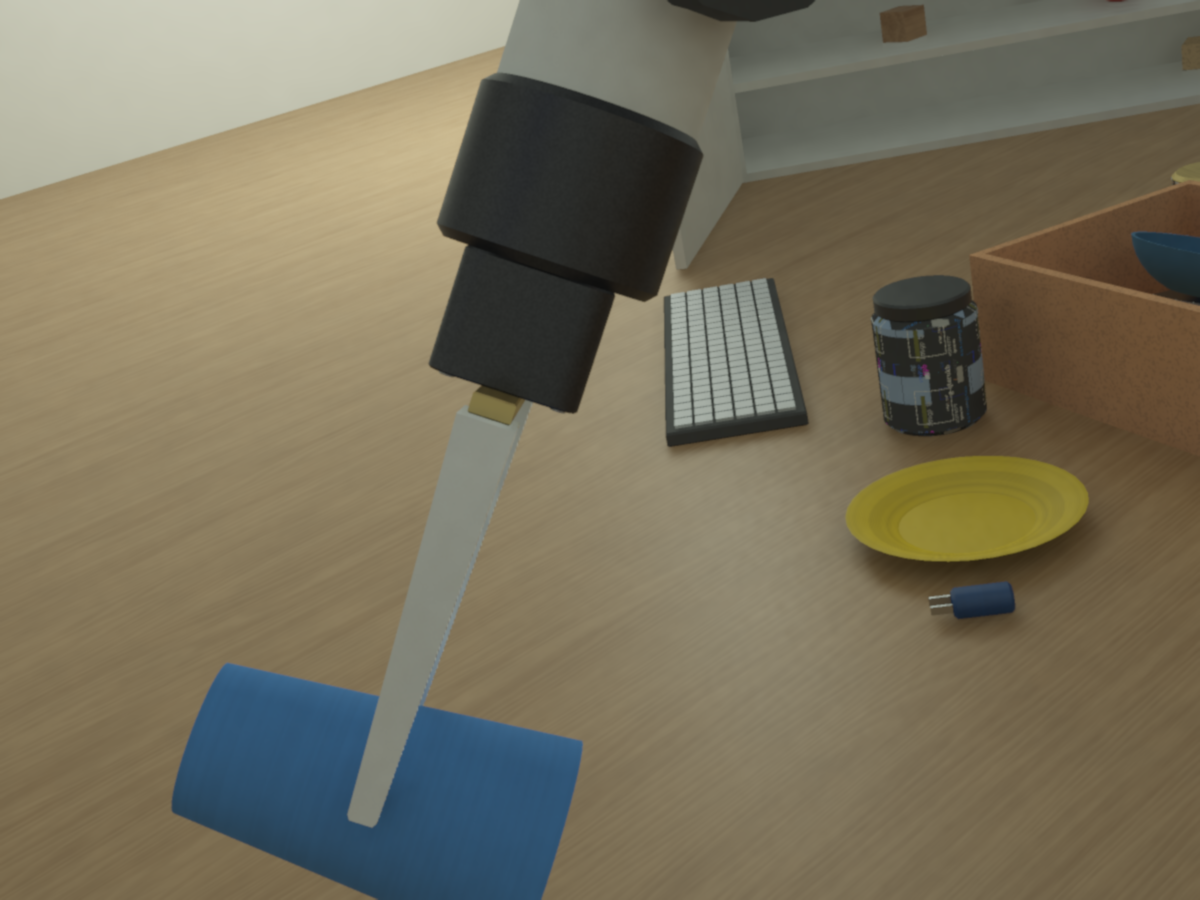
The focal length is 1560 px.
The vector from pixel (x=764, y=355) to the plate near (x=967, y=508) has a length of 0.42 meters.
The distance from the jar near (x=928, y=355) to pixel (x=554, y=231) is 0.92 meters.
Of the jar near (x=928, y=355) and the cup near (x=434, y=814), the one sitting further away is the jar.
A string stretched from the cup near (x=434, y=814) to pixel (x=440, y=389) would measure 1.27 meters.
In camera coordinates, the keyboard near (x=728, y=364) has a depth of 1.56 meters.
Between pixel (x=440, y=389) and the plate near (x=967, y=508), the one lying at greater depth is pixel (x=440, y=389).
From the viewpoint of this photo, pixel (x=973, y=315) is 1.31 meters away.
Pixel (x=653, y=0) lies at roughly 0.42 meters from the camera.
